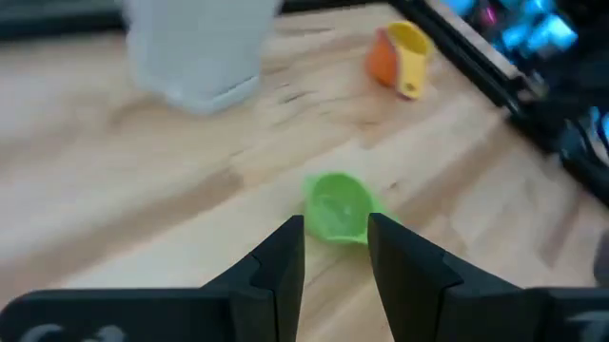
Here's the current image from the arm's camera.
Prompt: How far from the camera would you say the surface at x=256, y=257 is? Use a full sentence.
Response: The range from the camera to the surface at x=256, y=257 is 0.072 metres.

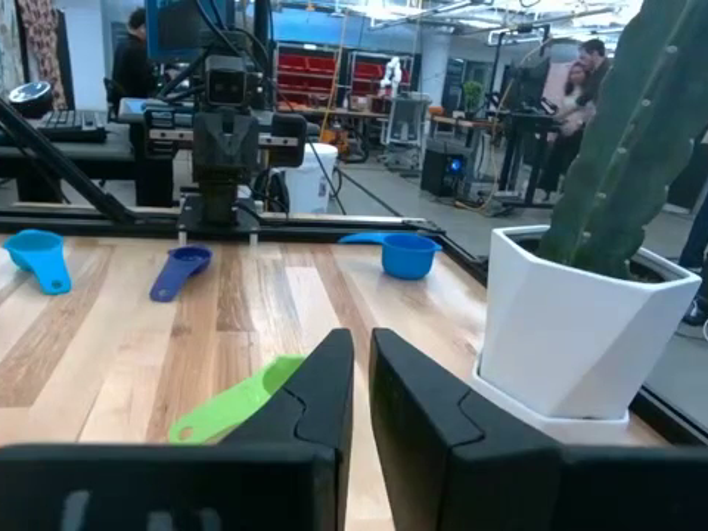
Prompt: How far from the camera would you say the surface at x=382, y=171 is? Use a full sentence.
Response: The range from the camera to the surface at x=382, y=171 is 5.183 metres.

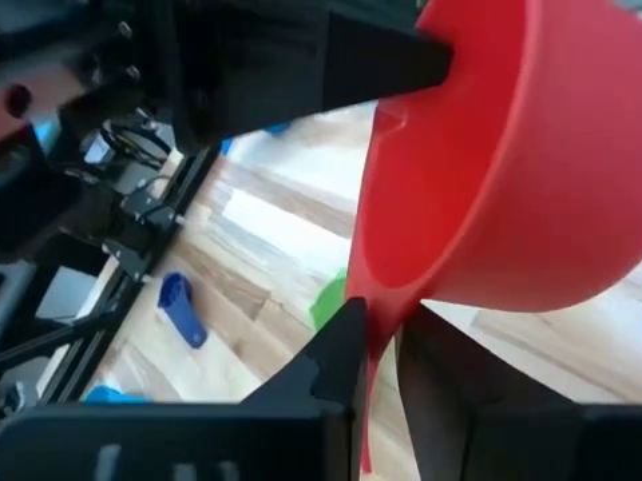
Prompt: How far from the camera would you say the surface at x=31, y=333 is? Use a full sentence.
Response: The range from the camera to the surface at x=31, y=333 is 0.958 metres.

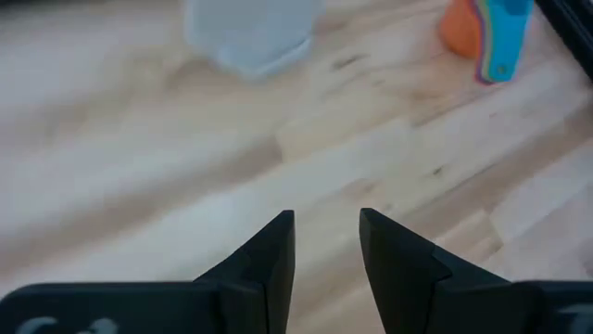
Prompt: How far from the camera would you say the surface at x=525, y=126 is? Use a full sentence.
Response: The range from the camera to the surface at x=525, y=126 is 0.378 metres.

